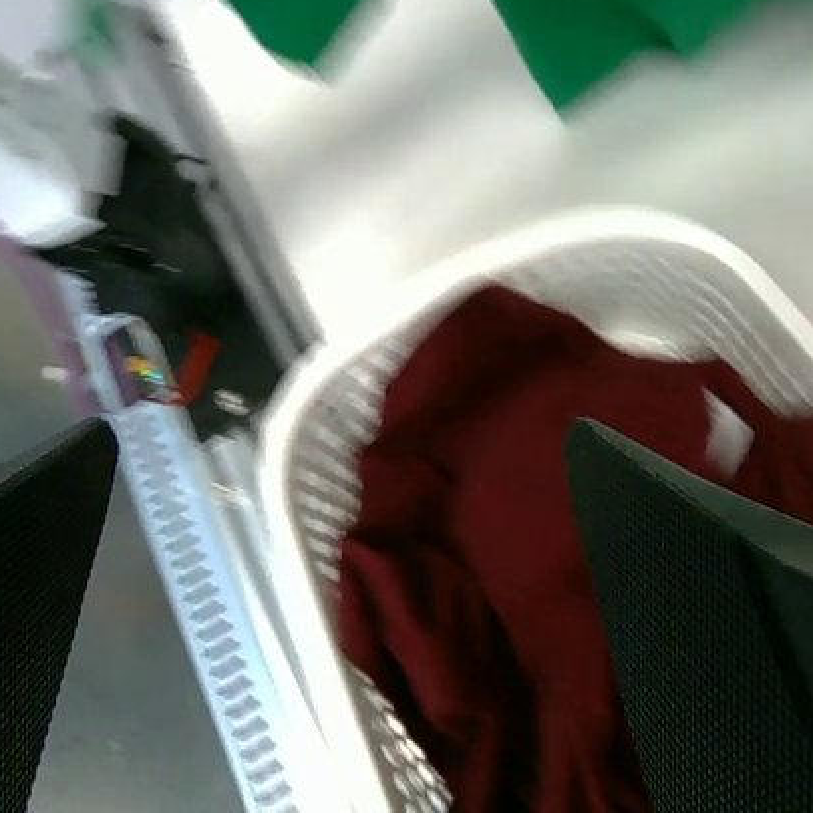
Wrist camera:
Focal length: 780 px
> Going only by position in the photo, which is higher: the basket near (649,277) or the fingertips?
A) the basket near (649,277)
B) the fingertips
A)
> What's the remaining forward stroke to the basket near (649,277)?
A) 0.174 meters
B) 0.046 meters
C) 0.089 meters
A)
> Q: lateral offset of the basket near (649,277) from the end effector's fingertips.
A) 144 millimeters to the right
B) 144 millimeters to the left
A)
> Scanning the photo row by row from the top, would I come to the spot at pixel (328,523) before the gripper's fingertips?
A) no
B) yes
A)
